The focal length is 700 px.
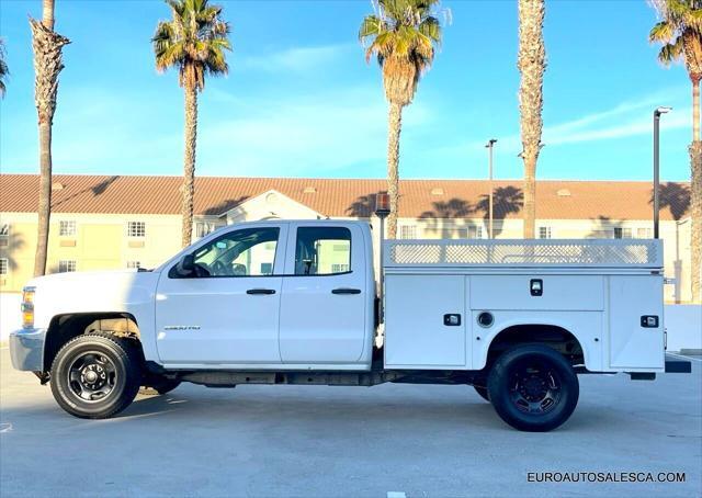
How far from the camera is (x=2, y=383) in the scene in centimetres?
1062

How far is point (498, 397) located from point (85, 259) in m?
45.6

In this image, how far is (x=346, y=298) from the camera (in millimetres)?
7301

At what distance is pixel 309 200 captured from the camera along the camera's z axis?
4962 cm

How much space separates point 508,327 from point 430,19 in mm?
22898

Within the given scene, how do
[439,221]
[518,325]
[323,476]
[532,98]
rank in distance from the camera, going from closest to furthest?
[323,476] < [518,325] < [532,98] < [439,221]

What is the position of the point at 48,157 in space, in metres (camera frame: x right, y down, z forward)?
(-9.27, -2.81, 21.42)

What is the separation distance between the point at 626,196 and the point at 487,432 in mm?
46580

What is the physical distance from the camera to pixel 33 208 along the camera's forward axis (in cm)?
4816

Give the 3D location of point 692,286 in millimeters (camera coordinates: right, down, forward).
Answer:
(13072, 1448, 26703)

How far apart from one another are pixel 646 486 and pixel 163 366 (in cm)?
487

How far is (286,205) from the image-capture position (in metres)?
44.6

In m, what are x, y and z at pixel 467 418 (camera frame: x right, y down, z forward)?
(1.37, 1.98, 8.16)

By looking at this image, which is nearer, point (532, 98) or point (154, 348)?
point (154, 348)

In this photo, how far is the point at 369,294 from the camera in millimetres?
7297

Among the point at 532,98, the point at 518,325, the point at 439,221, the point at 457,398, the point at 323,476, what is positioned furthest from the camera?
the point at 439,221

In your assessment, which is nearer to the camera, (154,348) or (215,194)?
(154,348)

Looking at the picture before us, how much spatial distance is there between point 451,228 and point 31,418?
40823mm

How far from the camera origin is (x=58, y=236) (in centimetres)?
4834

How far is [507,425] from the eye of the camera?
25.3 feet

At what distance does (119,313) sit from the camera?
7750mm

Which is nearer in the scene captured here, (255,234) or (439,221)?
(255,234)

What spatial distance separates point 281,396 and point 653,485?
5220mm
